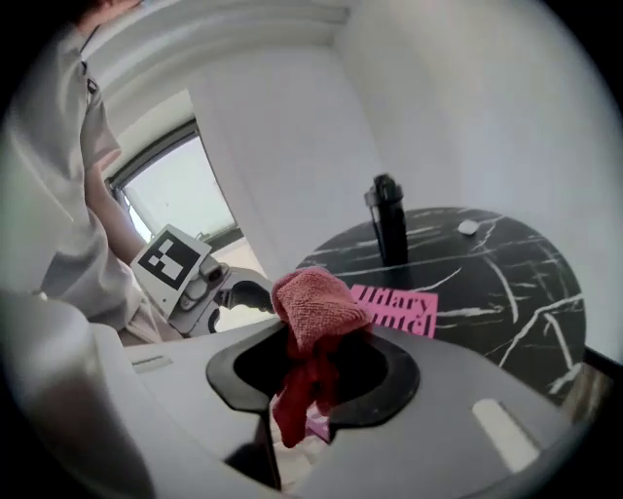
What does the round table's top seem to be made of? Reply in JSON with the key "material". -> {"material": "marble or a marble-look surface"}
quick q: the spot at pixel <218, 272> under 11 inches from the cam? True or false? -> True
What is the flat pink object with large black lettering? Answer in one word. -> Book
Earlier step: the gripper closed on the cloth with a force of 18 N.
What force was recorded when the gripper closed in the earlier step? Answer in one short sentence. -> The recorded force was 18 N.
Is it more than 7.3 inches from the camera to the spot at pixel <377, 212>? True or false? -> True
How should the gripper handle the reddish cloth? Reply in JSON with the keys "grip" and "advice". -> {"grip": "firm pinch on a fold", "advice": "Lift it slowly and keep the loose end from snagging on other things."}
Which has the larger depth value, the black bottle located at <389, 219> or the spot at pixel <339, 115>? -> spot at pixel <339, 115>
